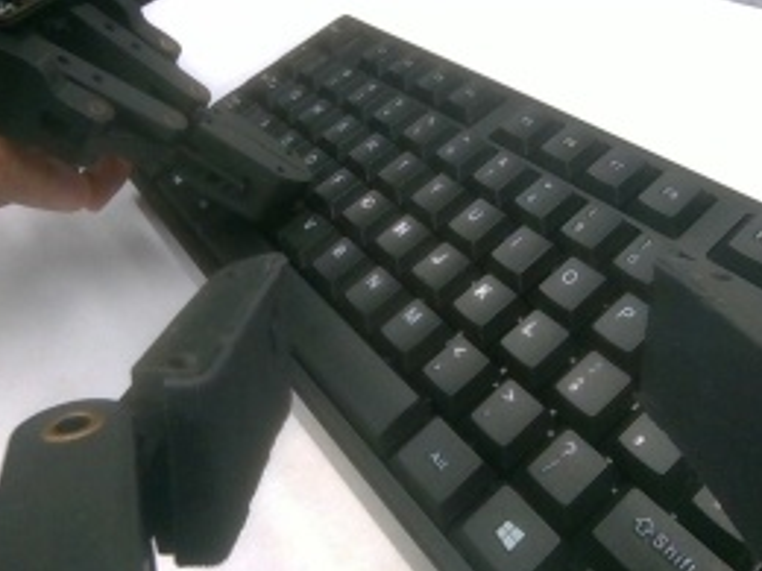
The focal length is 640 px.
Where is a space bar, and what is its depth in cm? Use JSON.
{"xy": [382, 408], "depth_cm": 16.4}
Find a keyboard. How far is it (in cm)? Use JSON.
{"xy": [485, 221], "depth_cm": 19.4}
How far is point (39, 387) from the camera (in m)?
0.226
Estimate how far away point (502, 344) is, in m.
0.165
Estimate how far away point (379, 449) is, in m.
0.159
